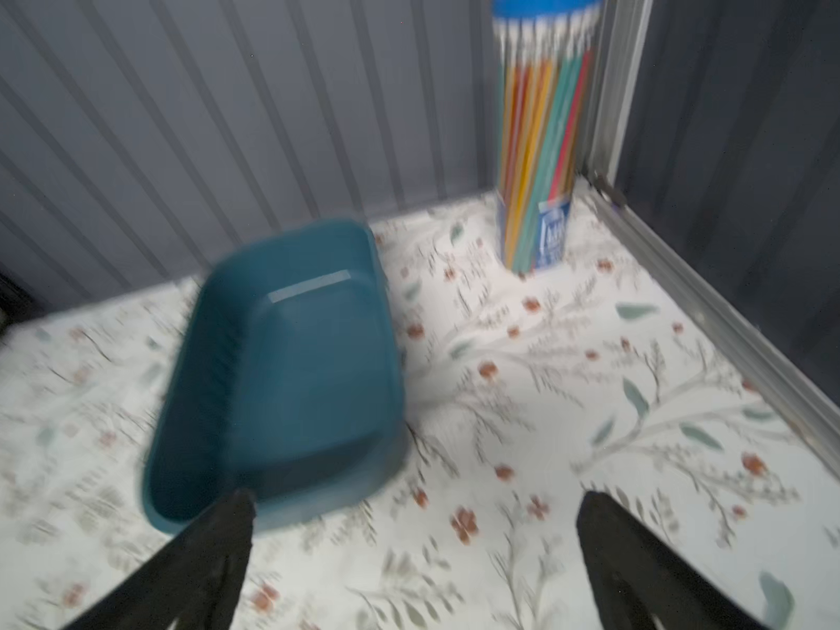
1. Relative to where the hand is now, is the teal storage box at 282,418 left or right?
Aligning the TCP with the teal storage box at 282,418 requires a shift to the left.
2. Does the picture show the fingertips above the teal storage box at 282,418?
No.
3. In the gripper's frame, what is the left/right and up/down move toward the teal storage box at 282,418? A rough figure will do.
To line the gripper up with the teal storage box at 282,418 in its own frame, it should move 5in to the left and 5in down.
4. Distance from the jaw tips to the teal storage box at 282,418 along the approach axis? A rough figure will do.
The forward offset of the teal storage box at 282,418 from the gripper's fingertips along the tool axis is 6in.
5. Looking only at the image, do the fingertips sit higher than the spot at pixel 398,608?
Yes.
